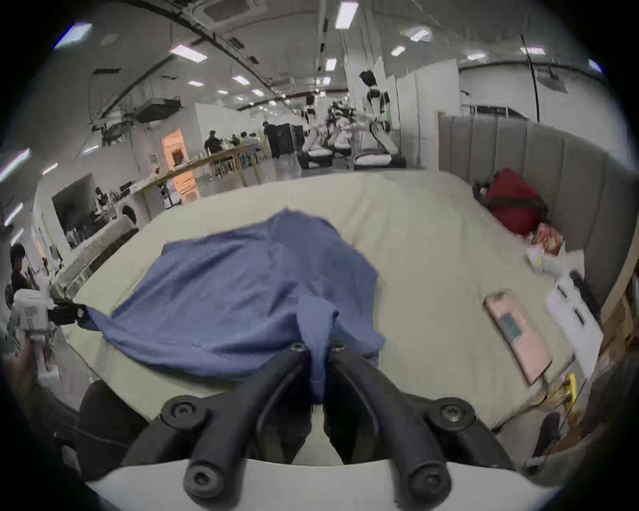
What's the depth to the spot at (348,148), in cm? Its depth is about 413.0 cm.
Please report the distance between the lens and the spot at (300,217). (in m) Roughly 0.422 m.
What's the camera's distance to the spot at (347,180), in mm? Close to 851 mm.
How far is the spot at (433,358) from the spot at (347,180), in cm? Just about 82.4 cm.
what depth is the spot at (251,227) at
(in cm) It's roughly 49.0 cm from the lens.
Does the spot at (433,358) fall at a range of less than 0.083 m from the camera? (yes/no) No.
